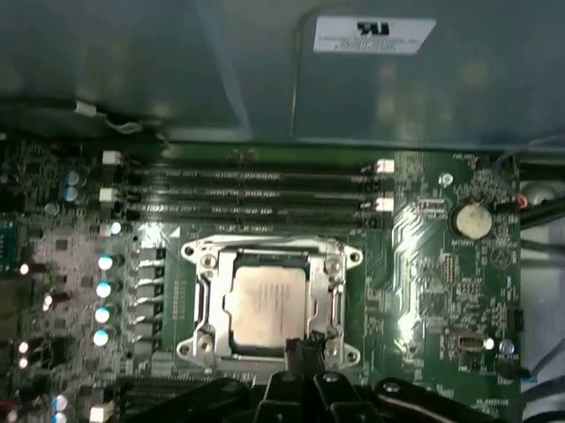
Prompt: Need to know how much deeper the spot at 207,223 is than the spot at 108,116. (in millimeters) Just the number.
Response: 30

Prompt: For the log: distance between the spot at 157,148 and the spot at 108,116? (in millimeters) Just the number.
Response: 37

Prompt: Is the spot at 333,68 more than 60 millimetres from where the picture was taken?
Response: yes

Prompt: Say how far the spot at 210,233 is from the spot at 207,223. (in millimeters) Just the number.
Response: 6

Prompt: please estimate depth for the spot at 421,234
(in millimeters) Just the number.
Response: 202

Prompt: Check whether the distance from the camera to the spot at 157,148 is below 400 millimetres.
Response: yes

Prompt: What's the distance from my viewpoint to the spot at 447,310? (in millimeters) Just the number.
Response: 199

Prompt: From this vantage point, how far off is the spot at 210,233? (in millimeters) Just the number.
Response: 202

